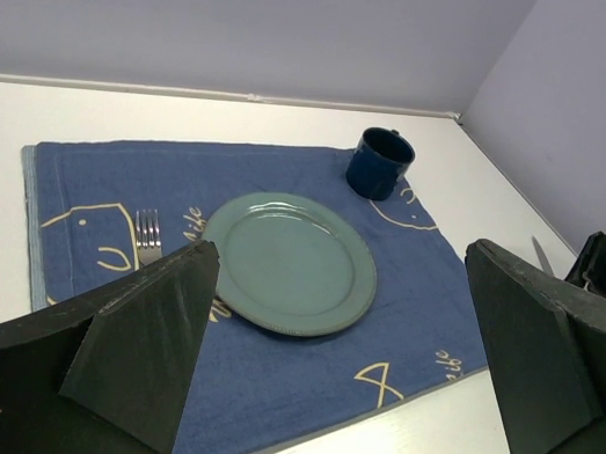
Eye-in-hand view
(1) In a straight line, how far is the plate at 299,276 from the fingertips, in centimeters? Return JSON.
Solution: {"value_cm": 41.1}
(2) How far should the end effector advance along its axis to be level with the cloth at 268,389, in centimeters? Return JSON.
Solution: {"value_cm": 4.8}
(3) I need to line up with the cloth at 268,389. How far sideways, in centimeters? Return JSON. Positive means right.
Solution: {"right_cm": -8.3}
